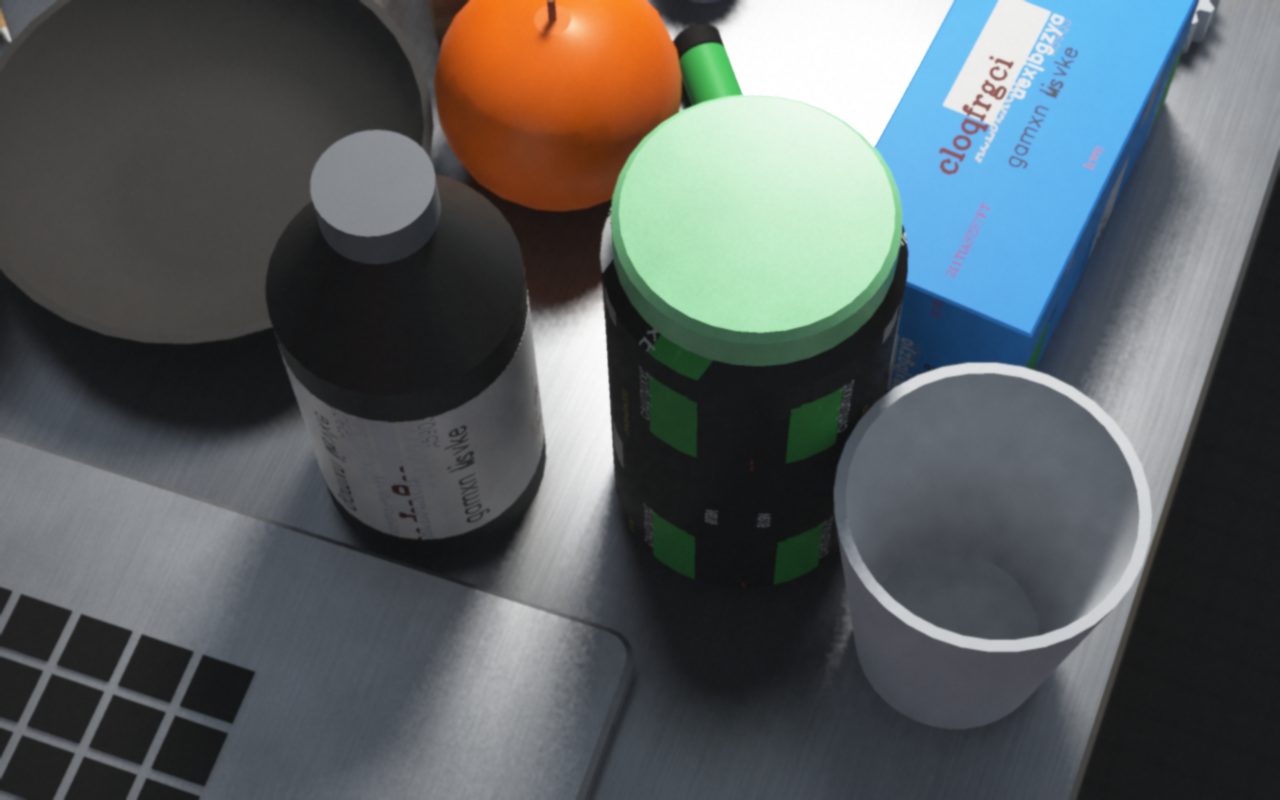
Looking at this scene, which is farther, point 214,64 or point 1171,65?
point 214,64

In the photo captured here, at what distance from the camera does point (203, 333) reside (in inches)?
25.77

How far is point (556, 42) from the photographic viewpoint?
2.145 feet

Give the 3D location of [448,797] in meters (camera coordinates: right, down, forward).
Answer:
(-0.052, 0.109, 0.611)

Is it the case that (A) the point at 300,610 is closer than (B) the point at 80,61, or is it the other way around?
(A) the point at 300,610

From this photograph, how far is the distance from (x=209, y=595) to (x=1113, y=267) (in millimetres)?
294

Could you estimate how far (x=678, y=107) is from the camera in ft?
2.241

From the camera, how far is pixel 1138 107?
0.646 metres

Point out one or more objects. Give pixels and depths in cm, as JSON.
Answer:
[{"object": "jar", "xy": [746, 330], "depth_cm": 51.7}, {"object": "bowl", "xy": [182, 150], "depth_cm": 71.7}]

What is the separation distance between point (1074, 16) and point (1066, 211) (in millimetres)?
68

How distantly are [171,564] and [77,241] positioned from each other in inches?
4.66

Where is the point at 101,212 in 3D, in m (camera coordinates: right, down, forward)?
(-0.171, -0.059, 0.707)

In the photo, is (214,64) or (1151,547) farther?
(214,64)

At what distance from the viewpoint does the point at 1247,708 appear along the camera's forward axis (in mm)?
1491

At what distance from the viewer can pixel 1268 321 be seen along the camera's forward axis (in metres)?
1.623

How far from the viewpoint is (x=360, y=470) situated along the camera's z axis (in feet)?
1.994

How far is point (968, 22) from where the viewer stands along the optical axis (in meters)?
0.660

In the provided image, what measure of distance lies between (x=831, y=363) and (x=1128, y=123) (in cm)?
16.2
